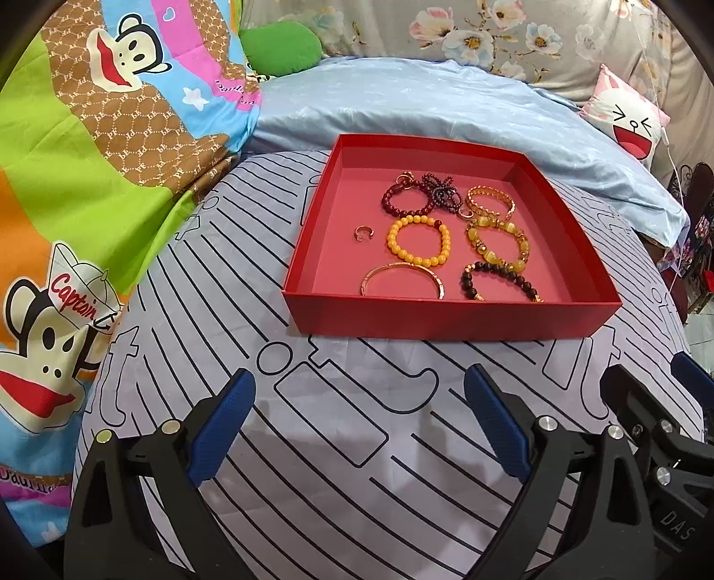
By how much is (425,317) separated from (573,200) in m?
0.35

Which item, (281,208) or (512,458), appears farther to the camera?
(281,208)

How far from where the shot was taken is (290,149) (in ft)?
1.45

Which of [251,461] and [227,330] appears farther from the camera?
[227,330]

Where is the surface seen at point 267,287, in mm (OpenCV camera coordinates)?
(-74, -2, 216)

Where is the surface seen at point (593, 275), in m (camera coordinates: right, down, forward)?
(0.198, -0.013, 0.167)

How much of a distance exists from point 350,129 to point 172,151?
0.30 meters

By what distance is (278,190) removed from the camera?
305 mm

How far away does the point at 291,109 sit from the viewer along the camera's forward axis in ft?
1.36

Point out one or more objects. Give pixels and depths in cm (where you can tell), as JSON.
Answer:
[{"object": "rumpled blue quilt", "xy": [424, 98], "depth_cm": 45.7}, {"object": "orange bead bracelet", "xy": [419, 241]}, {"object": "small open ring", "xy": [362, 233]}, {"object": "dark red bead bracelet", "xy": [404, 199]}, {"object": "chunky yellow stone bracelet", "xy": [497, 243]}, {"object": "red box", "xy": [446, 317], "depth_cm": 15.5}]

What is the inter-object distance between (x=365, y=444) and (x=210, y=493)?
10.7 cm

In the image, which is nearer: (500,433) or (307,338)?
(500,433)

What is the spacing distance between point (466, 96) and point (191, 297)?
704 mm

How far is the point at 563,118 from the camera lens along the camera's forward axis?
0.56 meters

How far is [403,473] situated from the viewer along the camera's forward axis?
132mm

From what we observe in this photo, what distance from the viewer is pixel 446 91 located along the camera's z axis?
529 mm

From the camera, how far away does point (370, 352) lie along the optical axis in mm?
180

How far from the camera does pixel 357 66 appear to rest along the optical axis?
74.9 cm
